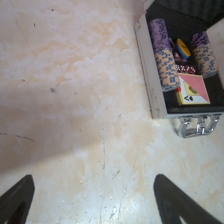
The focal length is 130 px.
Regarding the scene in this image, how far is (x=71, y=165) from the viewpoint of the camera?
168 millimetres

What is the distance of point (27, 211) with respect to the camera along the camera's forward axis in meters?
0.079

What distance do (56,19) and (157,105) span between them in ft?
0.777

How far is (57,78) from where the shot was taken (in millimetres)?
187

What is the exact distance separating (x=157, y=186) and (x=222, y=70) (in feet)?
1.600

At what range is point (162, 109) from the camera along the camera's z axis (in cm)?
24.3

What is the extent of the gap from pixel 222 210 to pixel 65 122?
0.349m

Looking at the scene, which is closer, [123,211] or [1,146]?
[1,146]

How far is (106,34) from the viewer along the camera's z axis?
0.258m

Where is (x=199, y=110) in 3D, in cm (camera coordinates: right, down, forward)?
(16.8, -0.3, 28.0)

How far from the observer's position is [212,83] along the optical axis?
0.356 meters

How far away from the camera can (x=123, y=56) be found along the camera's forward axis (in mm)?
265

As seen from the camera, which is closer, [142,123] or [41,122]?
[41,122]

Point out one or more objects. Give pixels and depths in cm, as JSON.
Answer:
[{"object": "metal handle", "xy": [197, 129], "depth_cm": 29.6}]

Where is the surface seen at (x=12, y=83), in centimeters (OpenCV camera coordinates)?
(-13.9, -3.8, 15.4)

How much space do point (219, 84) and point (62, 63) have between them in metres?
0.372

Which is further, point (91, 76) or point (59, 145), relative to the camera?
point (91, 76)

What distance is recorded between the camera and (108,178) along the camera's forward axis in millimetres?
190
